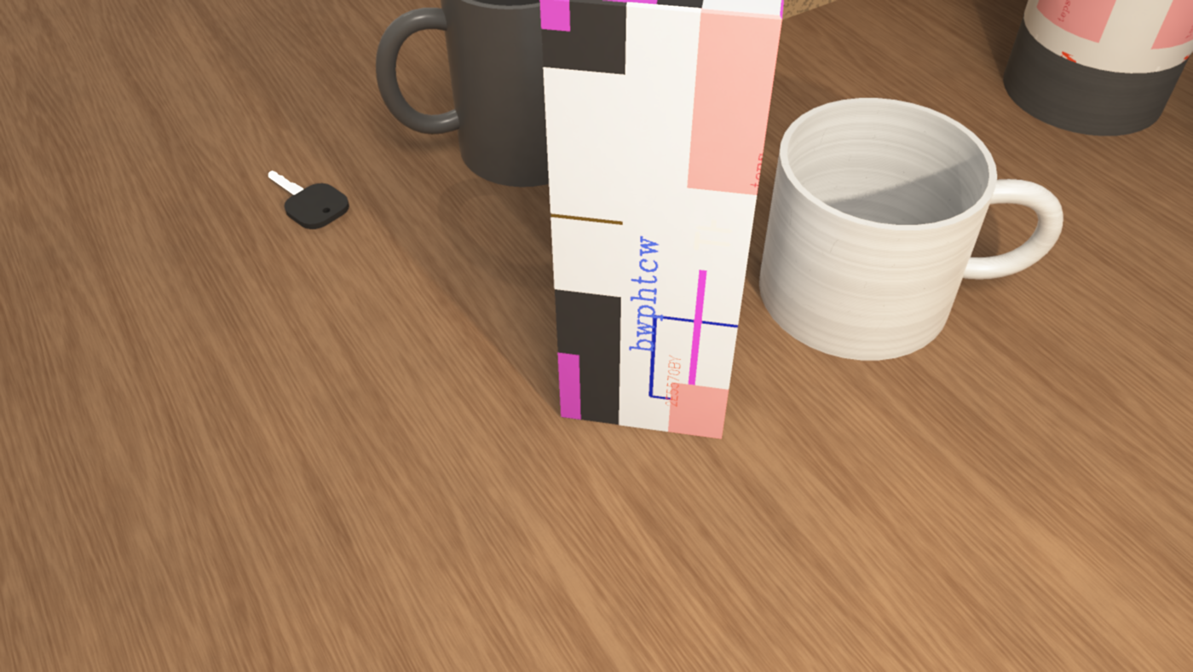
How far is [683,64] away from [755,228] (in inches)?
8.76

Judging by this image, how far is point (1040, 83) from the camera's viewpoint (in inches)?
21.77

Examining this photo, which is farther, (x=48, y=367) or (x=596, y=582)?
(x=48, y=367)

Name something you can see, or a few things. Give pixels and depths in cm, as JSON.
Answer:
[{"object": "mug", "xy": [873, 265], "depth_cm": 40.4}]

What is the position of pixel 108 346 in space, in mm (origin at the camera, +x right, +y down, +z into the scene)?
(-219, 5, 453)

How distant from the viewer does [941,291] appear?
42.3cm

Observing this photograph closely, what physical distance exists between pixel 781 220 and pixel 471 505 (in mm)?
175

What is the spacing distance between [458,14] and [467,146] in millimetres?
78

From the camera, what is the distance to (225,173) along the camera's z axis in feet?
1.759

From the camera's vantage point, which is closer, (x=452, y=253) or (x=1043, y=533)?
(x=1043, y=533)

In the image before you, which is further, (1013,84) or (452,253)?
(1013,84)

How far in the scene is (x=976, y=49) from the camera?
0.613m

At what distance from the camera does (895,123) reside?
452 millimetres

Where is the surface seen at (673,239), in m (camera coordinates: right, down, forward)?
(0.026, -0.033, 0.340)

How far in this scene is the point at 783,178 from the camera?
0.416 m

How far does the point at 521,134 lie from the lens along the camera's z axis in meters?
0.502

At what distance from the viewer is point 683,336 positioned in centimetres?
37.4

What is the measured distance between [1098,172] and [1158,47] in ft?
0.220
